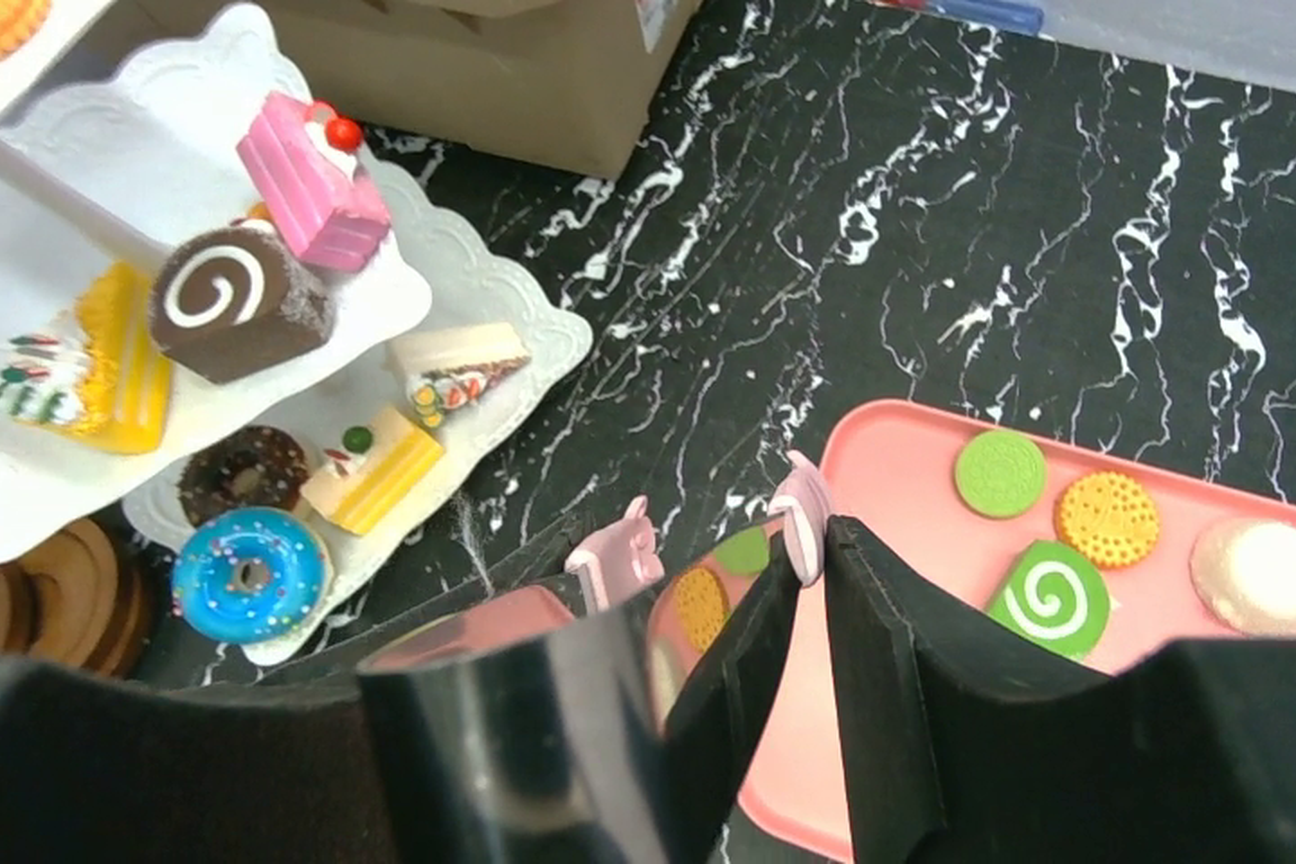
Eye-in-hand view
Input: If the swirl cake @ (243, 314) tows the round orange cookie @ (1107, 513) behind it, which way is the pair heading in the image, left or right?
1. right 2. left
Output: 2
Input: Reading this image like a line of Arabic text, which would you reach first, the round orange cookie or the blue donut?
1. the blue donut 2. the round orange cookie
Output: 2
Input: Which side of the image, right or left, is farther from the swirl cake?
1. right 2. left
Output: 1
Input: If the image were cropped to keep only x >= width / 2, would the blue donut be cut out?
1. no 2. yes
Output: 2
